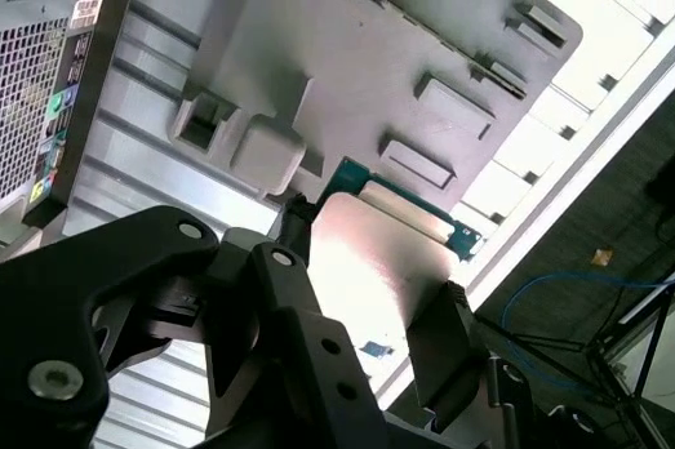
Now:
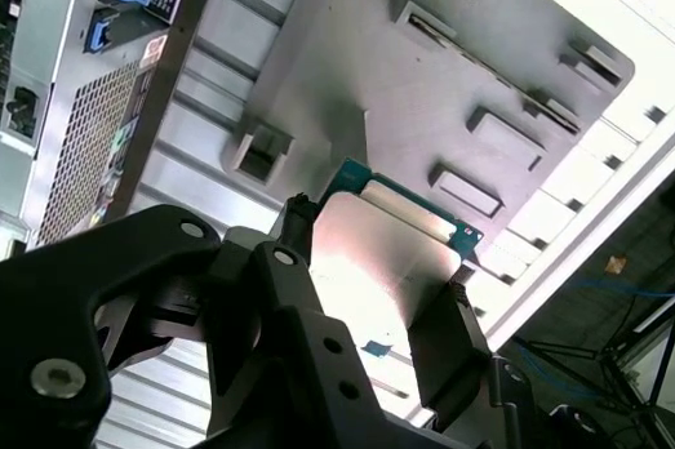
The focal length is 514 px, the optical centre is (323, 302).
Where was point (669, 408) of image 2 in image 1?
[656, 401]
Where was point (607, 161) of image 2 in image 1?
[561, 132]
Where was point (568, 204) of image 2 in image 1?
[524, 177]
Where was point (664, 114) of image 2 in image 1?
[615, 81]
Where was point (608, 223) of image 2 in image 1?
[564, 196]
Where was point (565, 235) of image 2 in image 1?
[522, 208]
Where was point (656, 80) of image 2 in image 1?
[607, 46]
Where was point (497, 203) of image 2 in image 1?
[449, 174]
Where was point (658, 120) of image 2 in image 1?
[610, 88]
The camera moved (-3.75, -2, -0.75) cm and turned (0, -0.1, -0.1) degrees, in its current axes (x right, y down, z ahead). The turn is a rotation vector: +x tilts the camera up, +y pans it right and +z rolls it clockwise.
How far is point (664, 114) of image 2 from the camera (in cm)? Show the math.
Same point in image 1: (615, 81)
Lens distortion: small
Without the rotation = (615, 81) rotated by (0, 0.1, 0.1) degrees = (617, 81)
Parallax in x = 617 - 664 = -47 px
Pixels from centre = 617 - 323 = 294 px
Depth = (focal length * move right - pixels from centre * move ahead) / parallax = (514 * (-3.75) - 294 * (-0.75)) / (-47) = (-1927.5 - (-220.5)) / (-47) = -1707 / (-47) = 36.3 cm
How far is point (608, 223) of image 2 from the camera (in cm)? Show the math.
Same point in image 1: (564, 196)
Lens distortion: small
Without the rotation = (564, 196) rotated by (0, 0.1, 0.1) degrees = (565, 196)
Parallax in x = 565 - 608 = -43 px
Pixels from centre = 565 - 323 = 242 px
Depth = (focal length * move right - pixels from centre * move ahead) / parallax = (514 * (-3.75) - 242 * (-0.75)) / (-43) = (-1927.5 - (-181.5)) / (-43) = -1746 / (-43) = 40.6 cm
